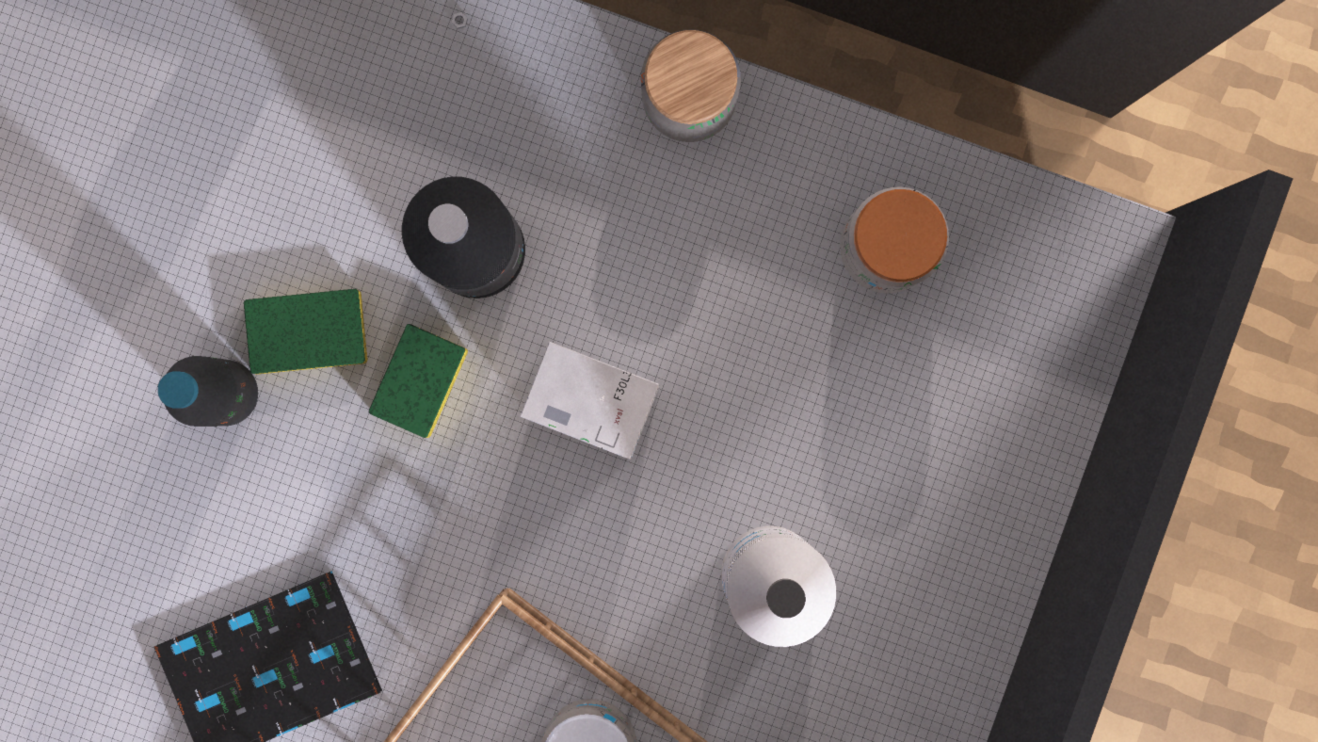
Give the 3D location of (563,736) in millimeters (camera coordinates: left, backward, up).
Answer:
(82, -2179, -313)

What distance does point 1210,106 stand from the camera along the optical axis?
123.99 inches

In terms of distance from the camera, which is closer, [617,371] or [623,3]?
[617,371]

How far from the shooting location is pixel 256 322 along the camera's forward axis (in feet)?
7.45

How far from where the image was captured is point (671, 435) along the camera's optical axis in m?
2.29

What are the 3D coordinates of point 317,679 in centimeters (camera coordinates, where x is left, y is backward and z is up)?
(30.5, -227.5, -27.5)

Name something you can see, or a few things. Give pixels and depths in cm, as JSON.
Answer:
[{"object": "box", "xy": [589, 400], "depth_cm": 213.0}, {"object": "sponge", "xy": [305, 331], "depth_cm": 227.1}]

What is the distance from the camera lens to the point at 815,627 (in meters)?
2.05

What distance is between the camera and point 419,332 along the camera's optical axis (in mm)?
2258

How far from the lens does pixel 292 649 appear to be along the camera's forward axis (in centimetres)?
227.6

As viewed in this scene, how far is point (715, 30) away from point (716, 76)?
3.269 ft

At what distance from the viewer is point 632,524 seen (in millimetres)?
2293

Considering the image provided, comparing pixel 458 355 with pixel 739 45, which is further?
pixel 739 45

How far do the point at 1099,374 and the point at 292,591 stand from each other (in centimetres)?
75.0

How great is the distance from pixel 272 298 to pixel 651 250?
0.34m

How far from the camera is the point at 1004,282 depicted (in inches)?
90.41

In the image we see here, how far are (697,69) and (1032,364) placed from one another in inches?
16.28

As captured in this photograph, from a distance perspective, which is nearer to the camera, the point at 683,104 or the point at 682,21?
the point at 683,104
